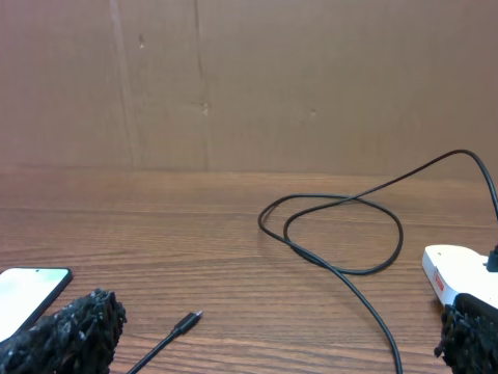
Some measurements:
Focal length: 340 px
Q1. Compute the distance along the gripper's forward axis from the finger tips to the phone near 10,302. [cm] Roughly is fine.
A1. 18 centimetres

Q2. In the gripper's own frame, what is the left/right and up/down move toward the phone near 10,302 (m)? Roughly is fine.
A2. 0.27 metres left; 0.17 metres down

